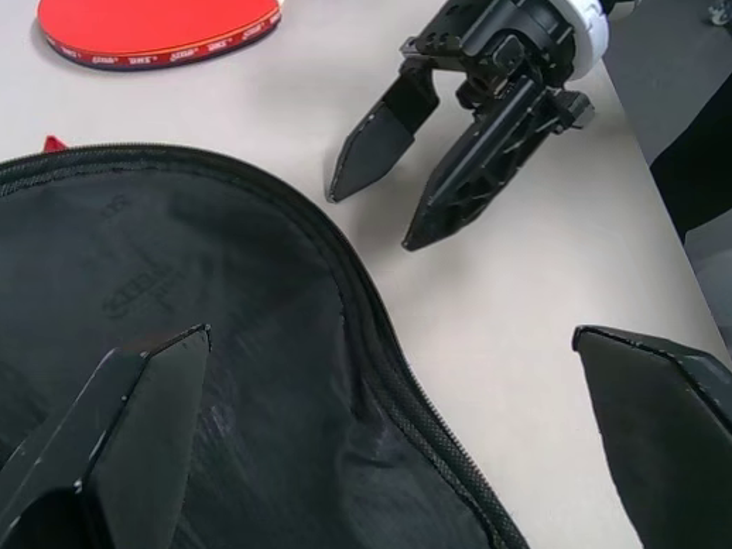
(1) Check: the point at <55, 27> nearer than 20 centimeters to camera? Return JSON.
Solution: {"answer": false}
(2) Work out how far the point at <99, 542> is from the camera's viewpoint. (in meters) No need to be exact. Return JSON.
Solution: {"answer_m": 0.06}
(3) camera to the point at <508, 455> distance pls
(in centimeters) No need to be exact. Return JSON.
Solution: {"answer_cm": 21}
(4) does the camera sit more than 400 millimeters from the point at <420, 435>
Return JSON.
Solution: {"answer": false}
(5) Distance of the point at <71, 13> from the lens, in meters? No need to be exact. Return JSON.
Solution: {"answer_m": 0.38}
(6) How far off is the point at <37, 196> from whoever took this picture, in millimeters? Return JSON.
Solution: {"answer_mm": 235}
